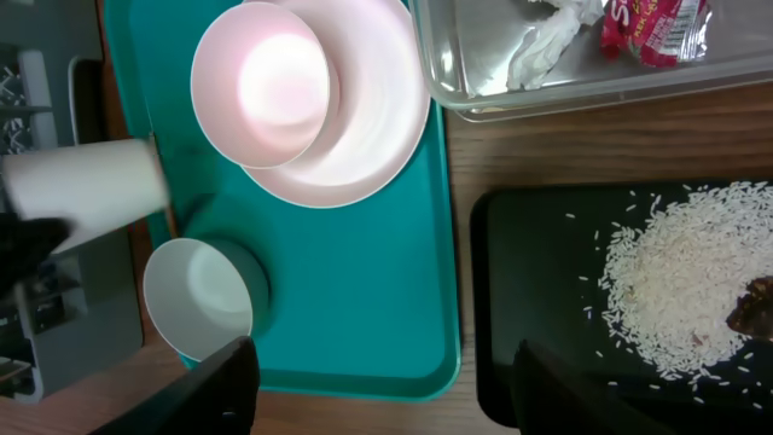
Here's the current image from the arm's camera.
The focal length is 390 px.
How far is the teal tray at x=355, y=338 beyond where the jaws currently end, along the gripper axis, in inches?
Roughly 8.5 in.
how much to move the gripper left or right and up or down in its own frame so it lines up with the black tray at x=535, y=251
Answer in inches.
Move the gripper 4.7 in right and 3.2 in down.
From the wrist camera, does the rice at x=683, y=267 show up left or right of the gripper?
Right for the rice at x=683, y=267.
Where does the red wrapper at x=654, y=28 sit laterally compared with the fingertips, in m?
It's 0.160 m right.
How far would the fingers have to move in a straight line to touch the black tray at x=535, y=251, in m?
It measures 0.243 m.
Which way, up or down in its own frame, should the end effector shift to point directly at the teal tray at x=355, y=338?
To aim directly at the teal tray at x=355, y=338, the end effector must shift, in its own frame, down.
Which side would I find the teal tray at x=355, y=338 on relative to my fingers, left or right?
That's left.
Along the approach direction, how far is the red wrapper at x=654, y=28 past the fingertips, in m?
0.186 m in the pointing direction.
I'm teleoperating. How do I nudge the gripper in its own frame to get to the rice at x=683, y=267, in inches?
The TCP reaches the rice at x=683, y=267 after a tool-frame translation of 8.3 in right, 3.0 in down and 6.4 in forward.
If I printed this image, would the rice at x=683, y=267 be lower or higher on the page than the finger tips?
In the image, the rice at x=683, y=267 appears higher than the finger tips.
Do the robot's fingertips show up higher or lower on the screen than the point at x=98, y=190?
The robot's fingertips are lower in the picture.
